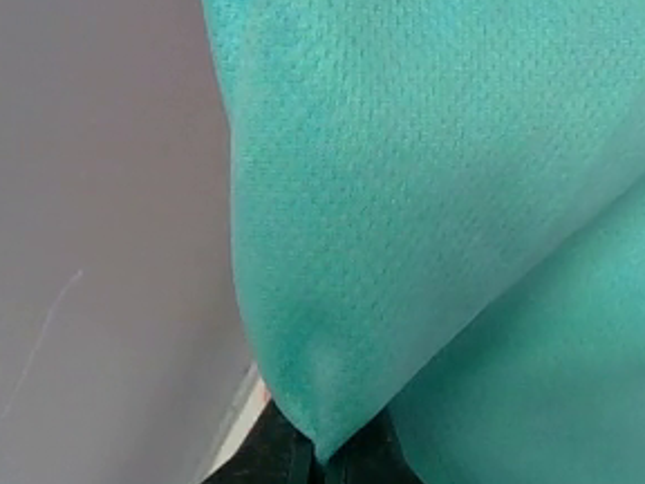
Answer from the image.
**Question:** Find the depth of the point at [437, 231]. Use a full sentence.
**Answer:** The image puts the point at [437, 231] at a depth of 114 mm.

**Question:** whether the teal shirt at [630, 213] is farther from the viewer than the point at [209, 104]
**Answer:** No.

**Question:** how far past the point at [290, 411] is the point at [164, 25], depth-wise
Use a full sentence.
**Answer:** The distance from the camera to the point at [164, 25] exceeds that to the point at [290, 411] by 206 mm.

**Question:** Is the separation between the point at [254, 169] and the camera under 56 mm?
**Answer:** No.

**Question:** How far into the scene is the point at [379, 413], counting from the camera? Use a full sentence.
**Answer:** The range from the camera to the point at [379, 413] is 124 mm.

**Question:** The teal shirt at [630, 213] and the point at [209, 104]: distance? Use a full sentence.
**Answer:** The vector from the teal shirt at [630, 213] to the point at [209, 104] has a length of 232 mm.

